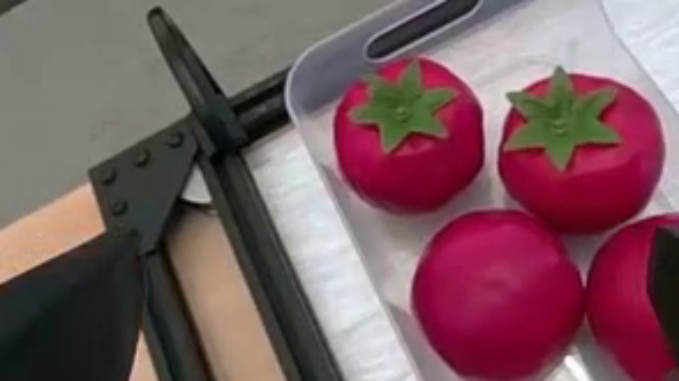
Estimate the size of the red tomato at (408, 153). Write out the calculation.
Physical size ≈ 6.4 cm
Edge pixels: (408, 61), (408, 211)
Size in the image = 211 - 61 = 150 px
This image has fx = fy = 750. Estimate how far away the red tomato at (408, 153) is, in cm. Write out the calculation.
Distance from the camera = focal length · physical size / size in the image = 750 · 6.4 / 150 = 32.0 cm
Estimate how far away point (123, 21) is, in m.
1.582
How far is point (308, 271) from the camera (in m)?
0.363
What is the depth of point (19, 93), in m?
1.578
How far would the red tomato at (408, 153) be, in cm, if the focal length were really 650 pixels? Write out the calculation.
Distance from the camera = focal length · physical size / size in the image = 650 · 6.4 / 150 = 27.7 cm
